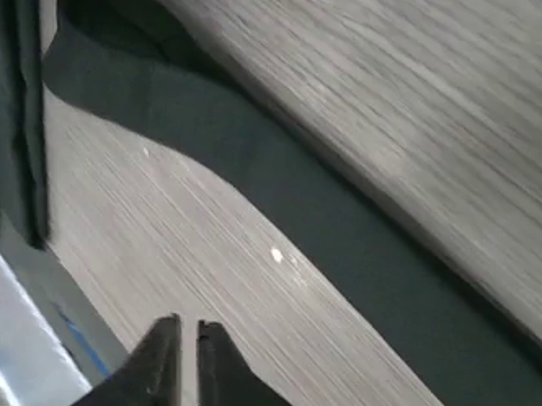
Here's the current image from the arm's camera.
Q: How distant is the point at 182,118 from the point at 214,255? (in cm) Leave out the unit.
A: 6.9
Q: Between the point at 214,255 and the point at 381,113, which is nearer the lens?
A: point at 381,113
Q: Is it the case that the point at 182,118 lies farther from the camera than the point at 500,266? Reply YES or NO.
A: YES
Q: Estimate the distance between the camera and the point at 366,57. (in cm) Leave out the unit.
A: 16.5
Q: When you look at this photo, can you tell me which of the two, the point at 105,255 or the point at 320,286, is positioned farther away from the camera that took it?
A: point at 105,255
Q: If you measured straight from the point at 320,286 to the point at 500,266 with a ruler, what would you get? (in cm) Leave out the unit.
A: 7.0
